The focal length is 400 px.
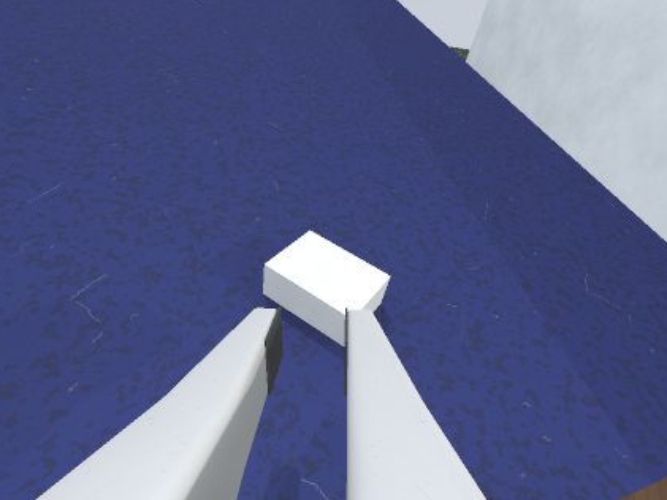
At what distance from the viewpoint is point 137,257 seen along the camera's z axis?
0.193 meters

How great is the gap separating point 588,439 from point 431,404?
67 mm

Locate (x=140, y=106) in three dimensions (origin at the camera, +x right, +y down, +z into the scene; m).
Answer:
(-0.145, -0.107, 0.308)

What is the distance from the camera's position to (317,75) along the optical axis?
0.425 meters

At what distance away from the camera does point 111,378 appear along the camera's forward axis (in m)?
0.146

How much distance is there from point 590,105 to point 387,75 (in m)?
0.402

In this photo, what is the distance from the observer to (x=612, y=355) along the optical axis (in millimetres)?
194

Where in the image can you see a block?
(322,284)

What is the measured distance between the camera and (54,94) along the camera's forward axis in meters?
0.301

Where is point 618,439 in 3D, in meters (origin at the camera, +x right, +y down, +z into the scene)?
(0.120, 0.080, 0.158)

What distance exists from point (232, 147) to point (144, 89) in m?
0.110

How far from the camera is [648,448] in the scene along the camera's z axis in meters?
0.157

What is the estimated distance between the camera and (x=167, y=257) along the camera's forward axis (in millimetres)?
196

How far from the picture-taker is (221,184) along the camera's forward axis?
0.820ft
